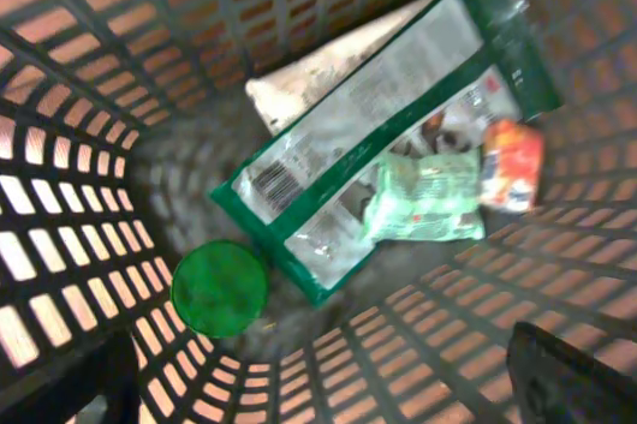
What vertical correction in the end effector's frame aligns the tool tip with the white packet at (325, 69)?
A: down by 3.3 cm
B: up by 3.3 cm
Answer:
B
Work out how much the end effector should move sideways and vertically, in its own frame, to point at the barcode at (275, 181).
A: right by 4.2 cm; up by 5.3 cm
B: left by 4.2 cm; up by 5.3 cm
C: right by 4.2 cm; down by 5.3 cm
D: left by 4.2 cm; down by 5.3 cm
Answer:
D
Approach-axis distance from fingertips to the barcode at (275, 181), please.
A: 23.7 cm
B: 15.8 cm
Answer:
A
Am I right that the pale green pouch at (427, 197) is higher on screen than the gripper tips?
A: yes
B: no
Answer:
A
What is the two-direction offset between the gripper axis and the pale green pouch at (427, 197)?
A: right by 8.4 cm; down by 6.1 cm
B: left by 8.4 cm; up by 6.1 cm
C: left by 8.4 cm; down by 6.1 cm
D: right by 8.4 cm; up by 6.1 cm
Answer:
A
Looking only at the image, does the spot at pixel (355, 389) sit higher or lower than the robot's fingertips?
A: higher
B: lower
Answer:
B
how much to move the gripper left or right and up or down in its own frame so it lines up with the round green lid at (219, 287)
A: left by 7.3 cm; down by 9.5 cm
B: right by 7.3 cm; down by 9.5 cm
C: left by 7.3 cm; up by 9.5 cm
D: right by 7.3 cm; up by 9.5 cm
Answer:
A
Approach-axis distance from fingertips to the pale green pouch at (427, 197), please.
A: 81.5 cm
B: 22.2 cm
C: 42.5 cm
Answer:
B
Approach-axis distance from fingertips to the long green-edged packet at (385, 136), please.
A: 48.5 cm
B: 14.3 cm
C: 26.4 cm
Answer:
C
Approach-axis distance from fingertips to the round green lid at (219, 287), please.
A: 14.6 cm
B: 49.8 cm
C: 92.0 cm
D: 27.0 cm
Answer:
A
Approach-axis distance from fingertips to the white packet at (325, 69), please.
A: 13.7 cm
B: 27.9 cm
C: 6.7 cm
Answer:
B
